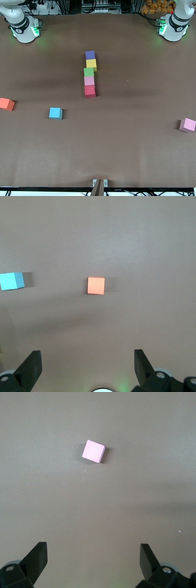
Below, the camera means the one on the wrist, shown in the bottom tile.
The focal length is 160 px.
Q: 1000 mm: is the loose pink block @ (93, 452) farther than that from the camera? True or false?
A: False.
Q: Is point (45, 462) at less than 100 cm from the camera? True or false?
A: True.
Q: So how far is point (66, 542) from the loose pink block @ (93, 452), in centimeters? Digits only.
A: 38.5
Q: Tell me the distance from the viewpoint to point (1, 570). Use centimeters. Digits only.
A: 10.4
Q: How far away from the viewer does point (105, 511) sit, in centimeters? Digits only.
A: 62.1
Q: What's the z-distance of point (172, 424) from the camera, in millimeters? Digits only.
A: 550
